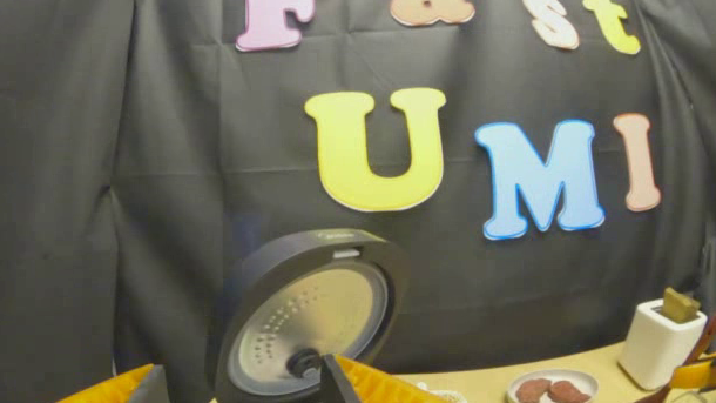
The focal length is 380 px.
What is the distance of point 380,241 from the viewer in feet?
1.318

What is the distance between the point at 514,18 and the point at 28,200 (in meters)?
1.495

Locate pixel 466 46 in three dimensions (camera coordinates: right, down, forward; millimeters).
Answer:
(351, -493, 995)

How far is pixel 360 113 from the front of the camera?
0.955 meters

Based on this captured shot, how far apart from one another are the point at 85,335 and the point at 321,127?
886 mm

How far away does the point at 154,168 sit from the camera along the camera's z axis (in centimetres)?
91.8

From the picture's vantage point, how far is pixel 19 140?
579 mm

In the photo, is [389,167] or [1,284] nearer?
[1,284]

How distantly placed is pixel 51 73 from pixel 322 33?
779mm

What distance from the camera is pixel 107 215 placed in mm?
861

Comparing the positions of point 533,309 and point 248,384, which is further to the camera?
point 533,309

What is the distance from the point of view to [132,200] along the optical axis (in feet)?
2.967

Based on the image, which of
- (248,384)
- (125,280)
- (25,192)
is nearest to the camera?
(248,384)

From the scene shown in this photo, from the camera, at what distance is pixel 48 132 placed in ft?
2.189

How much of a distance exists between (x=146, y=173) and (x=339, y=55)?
2.195ft

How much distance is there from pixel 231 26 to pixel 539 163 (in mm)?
1010

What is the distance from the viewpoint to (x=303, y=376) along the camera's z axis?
41.4cm

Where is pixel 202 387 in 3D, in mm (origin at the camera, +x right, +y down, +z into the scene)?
(-398, 621, 895)

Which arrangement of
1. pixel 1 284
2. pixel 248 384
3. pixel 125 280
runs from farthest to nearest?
1. pixel 125 280
2. pixel 1 284
3. pixel 248 384

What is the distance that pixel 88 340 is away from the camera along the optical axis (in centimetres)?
73.2

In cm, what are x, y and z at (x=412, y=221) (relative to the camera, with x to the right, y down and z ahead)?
(13.9, 5.7, 93.9)

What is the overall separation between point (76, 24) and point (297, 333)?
3.609ft

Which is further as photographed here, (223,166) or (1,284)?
(223,166)
